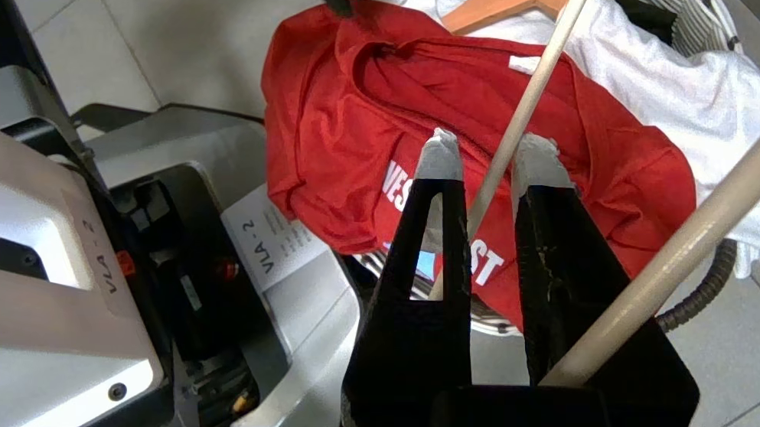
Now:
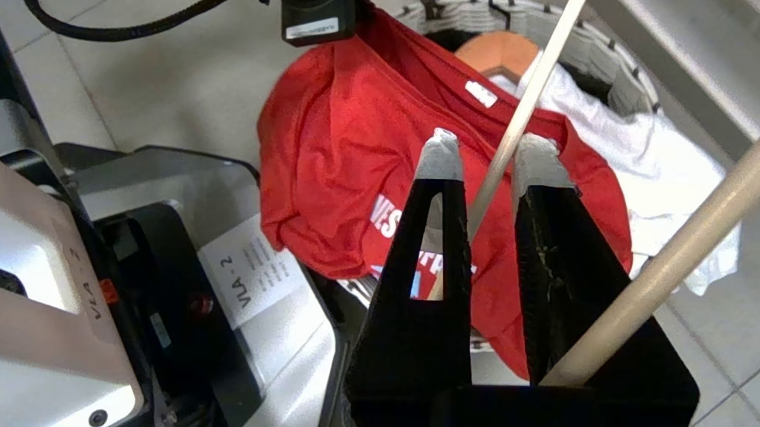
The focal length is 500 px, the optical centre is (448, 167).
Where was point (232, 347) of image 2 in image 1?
[259, 312]
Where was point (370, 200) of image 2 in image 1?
[381, 167]
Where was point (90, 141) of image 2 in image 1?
[128, 99]
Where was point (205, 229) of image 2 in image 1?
[227, 191]
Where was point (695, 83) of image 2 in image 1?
out of view
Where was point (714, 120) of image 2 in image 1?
out of view
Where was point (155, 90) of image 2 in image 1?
[191, 42]
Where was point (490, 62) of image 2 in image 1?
out of view
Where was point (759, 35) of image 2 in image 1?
out of view
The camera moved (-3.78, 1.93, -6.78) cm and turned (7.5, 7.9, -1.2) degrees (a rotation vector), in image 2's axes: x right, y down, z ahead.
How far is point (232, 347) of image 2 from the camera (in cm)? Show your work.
In image 1: (259, 312)
Lens distortion: small
Corrected for the turn = (259, 312) rotated by (-7.5, -7.9, 1.2) degrees = (159, 394)
Shift in x = 159 − 232 = -73 px
Pixels from centre = 159 − 448 = -289 px
Depth = (focal length × move right − pixels from centre × move ahead) / shift = (500 × (-3.78) − (-289) × (-6.78)) / (-73) = (-1890 − 1959.42) / (-73) = -3849.42 / (-73) = 52.7 cm
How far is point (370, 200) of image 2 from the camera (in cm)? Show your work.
In image 1: (381, 167)
Lens distortion: small
Corrected for the turn = (381, 167) rotated by (-7.5, -7.9, 1.2) degrees = (307, 232)
Shift in x = 307 − 370 = -63 px
Pixels from centre = 307 − 448 = -141 px
Depth = (focal length × move right − pixels from centre × move ahead) / shift = (500 × (-3.78) − (-141) × (-6.78)) / (-63) = (-1890 − 955.98) / (-63) = -2845.98 / (-63) = 45.2 cm
